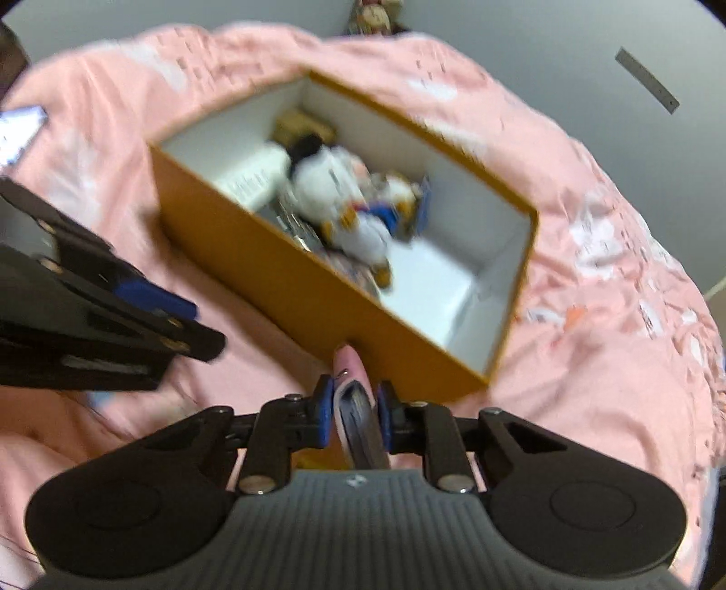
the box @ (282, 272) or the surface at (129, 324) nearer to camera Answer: The surface at (129, 324)
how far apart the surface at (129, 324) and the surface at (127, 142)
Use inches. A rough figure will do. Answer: 11 inches
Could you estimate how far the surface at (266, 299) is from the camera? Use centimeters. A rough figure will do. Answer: 26 centimeters
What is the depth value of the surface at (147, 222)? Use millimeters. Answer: 255 millimeters
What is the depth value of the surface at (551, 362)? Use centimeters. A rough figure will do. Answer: 24 centimeters
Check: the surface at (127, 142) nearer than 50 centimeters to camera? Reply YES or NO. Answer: YES
